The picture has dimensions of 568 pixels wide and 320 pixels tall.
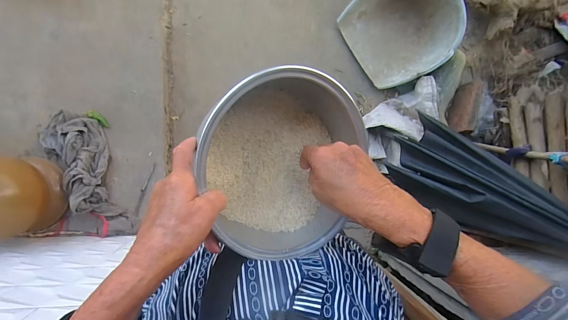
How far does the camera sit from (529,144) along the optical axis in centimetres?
98.3

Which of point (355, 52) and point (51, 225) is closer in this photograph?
point (51, 225)

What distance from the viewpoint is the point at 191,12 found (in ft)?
3.58

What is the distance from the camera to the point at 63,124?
938 millimetres

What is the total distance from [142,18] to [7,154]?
24.60 inches

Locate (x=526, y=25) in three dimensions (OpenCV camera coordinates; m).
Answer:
(1.047, -0.579, 1.254)

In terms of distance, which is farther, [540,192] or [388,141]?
[388,141]

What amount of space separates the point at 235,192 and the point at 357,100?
94.9 cm

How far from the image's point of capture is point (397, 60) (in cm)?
122.1

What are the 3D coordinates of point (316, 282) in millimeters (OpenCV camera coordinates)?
(33, 124, 293)

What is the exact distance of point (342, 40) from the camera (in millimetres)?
1184

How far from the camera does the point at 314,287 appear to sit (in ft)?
0.95

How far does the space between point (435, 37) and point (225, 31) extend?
85.9 centimetres

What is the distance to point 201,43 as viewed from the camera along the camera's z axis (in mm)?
1128

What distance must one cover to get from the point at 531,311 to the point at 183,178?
288mm

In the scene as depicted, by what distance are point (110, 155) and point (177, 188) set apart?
88.5 centimetres

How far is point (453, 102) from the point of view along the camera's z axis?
1.26 m

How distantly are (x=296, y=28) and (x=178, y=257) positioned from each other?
109.9 centimetres

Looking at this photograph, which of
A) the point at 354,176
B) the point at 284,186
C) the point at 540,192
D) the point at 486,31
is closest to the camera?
the point at 354,176

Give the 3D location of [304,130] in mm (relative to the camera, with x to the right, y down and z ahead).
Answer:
(28, -40, 399)

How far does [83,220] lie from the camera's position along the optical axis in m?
0.99

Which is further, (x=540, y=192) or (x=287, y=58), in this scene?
(x=287, y=58)

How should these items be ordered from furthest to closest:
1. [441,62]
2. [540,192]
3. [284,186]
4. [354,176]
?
[441,62] > [540,192] > [284,186] > [354,176]
